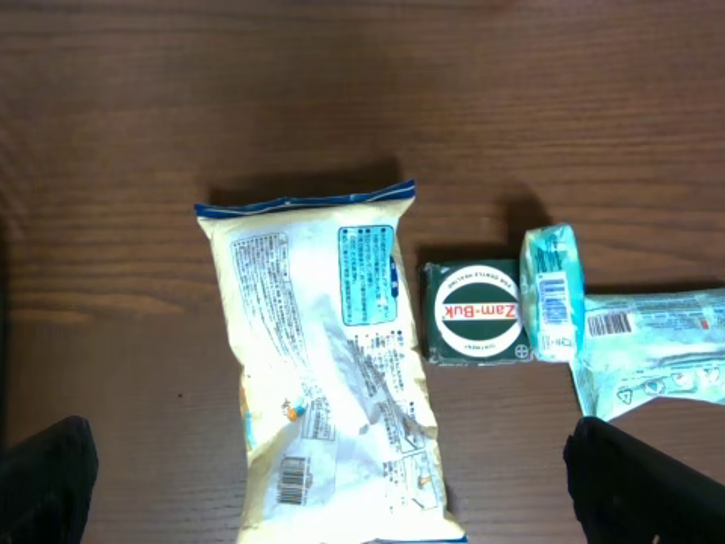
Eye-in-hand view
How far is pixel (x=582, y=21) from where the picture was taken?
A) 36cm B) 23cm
A)
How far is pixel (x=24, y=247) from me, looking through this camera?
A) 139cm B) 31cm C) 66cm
B)
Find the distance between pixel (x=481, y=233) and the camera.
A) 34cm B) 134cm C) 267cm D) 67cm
A)
